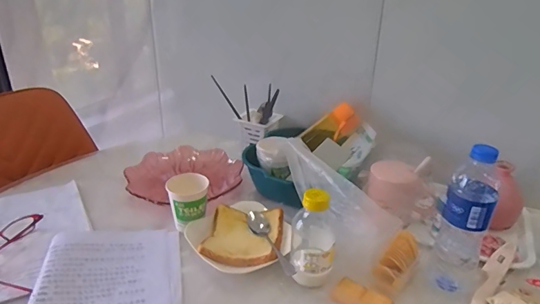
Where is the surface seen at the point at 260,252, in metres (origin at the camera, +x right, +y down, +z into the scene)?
(-0.015, 0.159, 0.620)

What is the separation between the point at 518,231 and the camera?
0.695 metres

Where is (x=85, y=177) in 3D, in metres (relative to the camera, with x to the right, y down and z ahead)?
(-0.404, 0.057, 0.855)

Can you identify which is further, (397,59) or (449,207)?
(397,59)

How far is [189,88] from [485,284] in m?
0.879

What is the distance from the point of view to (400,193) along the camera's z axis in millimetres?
681

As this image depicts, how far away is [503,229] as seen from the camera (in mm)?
692

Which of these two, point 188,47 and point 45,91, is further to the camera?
point 188,47

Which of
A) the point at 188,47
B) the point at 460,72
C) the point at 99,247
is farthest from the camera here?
the point at 188,47

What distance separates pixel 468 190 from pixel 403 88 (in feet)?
1.161

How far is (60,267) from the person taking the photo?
1.895 feet

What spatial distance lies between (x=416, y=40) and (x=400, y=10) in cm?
6.7

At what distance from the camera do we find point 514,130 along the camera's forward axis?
74.5cm

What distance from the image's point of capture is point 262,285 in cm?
57.8

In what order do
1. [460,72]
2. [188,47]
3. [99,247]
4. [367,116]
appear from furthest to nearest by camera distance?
[188,47] > [367,116] > [460,72] > [99,247]

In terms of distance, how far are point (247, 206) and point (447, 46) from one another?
0.493 meters

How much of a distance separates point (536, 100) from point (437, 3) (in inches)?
9.99

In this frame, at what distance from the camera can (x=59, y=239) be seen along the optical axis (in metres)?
0.632

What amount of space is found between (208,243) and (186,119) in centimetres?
58.2

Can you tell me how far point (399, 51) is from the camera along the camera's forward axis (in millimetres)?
789

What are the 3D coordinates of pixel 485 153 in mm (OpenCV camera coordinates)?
(278, 1, 504)

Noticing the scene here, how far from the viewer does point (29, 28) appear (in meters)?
1.402

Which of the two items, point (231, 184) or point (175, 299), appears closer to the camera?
point (175, 299)
